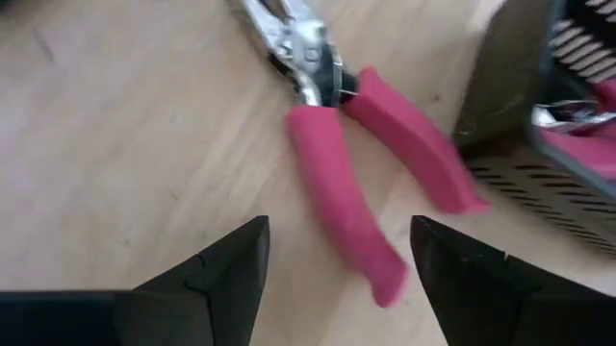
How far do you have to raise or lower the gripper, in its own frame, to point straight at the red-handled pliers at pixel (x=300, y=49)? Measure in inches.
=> 2.3 up
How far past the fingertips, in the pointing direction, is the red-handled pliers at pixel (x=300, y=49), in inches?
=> 1.3
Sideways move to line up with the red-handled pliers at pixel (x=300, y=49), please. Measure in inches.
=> 0.6 left
